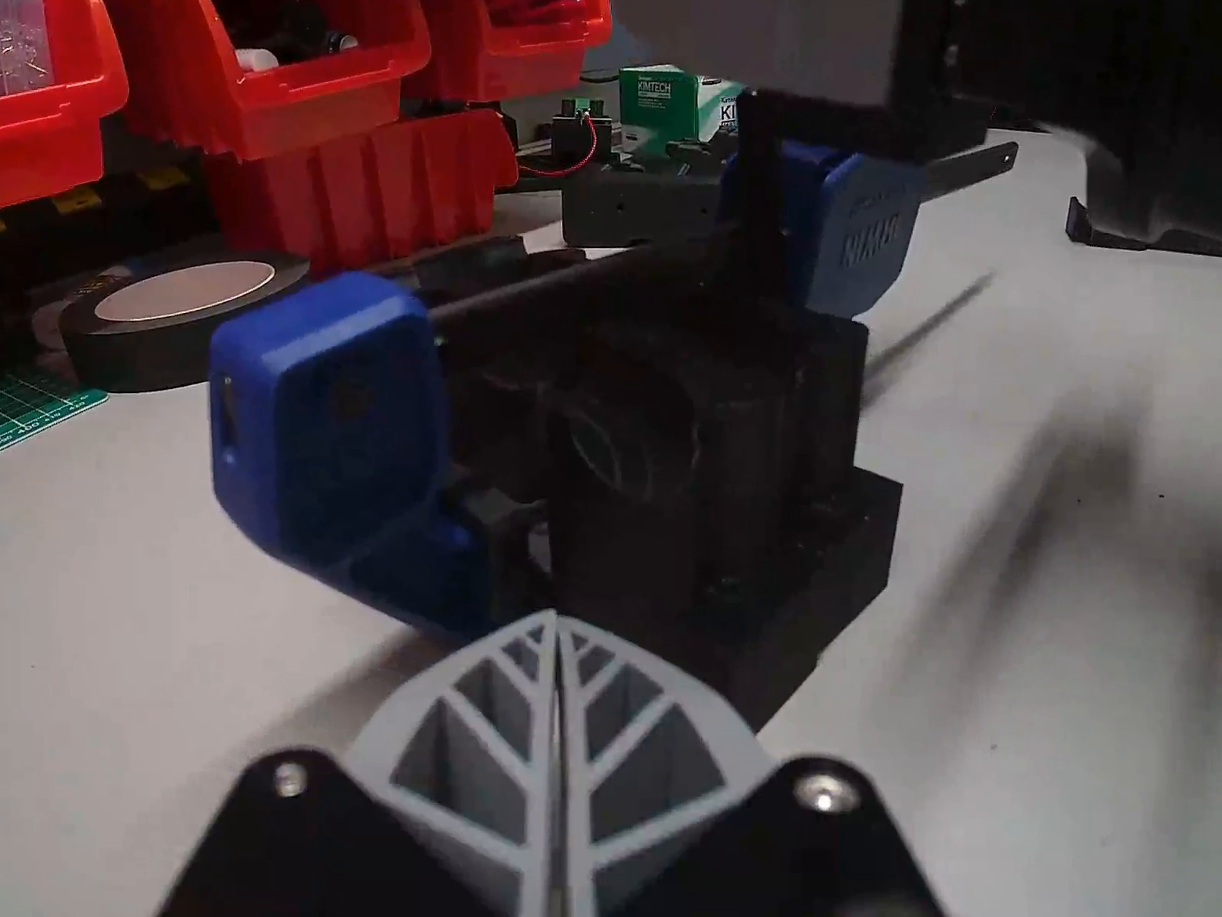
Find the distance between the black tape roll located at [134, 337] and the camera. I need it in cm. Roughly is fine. ~28 cm
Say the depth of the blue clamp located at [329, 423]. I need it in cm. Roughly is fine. ~11 cm
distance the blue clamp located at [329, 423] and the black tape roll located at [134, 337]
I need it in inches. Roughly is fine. ~9 in
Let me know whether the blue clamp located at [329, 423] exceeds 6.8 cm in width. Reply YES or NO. NO
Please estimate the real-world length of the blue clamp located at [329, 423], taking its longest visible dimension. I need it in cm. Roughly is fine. ~5 cm
